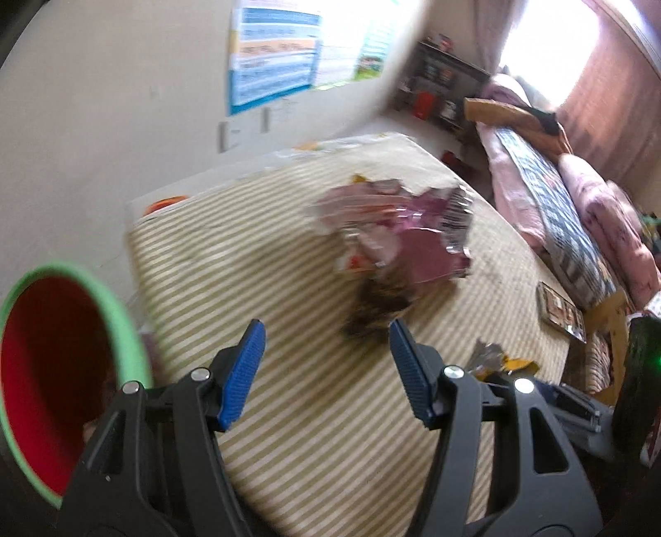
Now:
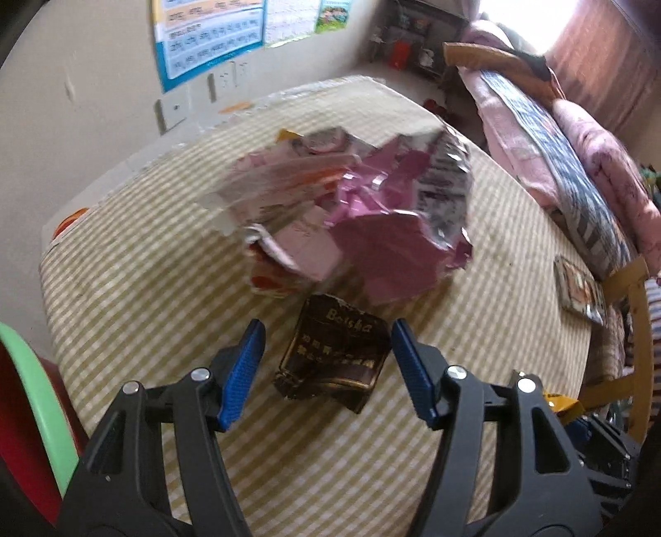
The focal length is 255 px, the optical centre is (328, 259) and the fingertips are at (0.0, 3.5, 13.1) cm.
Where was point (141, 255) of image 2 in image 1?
[246, 240]
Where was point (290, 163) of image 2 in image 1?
[367, 197]
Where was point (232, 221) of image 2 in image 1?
[325, 227]
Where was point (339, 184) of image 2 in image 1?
[396, 214]
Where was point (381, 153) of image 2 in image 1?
[419, 199]
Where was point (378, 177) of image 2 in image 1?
[417, 212]
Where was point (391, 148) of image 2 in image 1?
[424, 196]
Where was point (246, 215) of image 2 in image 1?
[335, 224]
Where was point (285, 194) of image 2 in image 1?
[359, 216]
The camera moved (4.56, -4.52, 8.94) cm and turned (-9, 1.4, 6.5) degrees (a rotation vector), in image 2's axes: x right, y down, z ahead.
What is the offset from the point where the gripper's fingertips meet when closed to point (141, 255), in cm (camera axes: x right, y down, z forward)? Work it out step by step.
Match in image 1: (246, 240)
Lens distortion: too large to triangulate
Estimated depth ≈ 15.1 cm
Right of the camera ≈ -13.8 cm
Down from the camera ≈ -0.3 cm
Offset = (right, down, depth) - fingertips = (-13.8, -0.3, 15.1) - (0.0, 3.5, 13.1) = (-13.8, -3.8, 2.0) cm
Between the fingers? no
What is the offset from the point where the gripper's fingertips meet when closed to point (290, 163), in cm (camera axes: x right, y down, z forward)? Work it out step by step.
Match in image 1: (367, 197)
Lens distortion: small
Corrected for the turn = (367, 197) rotated by (9, -1.4, -6.5) degrees = (353, 149)
Shift in x = 353 - 290 = 63 px
Pixels from centre = 353 - 328 = 25 px
Depth = (focal length * move right - pixels from centre * move ahead) / shift = (255 * 4.56 - 25 * 8.94) / 63 = (1162.8 - 223.5) / 63 = 939.3 / 63 = 14.9 cm
Right of the camera ≈ -2.4 cm
Down from the camera ≈ -5.9 cm
Offset = (right, down, depth) - fingertips = (-2.4, -5.9, 14.9) - (0.0, 3.5, 13.1) = (-2.4, -9.4, 1.8) cm
Between the fingers? no
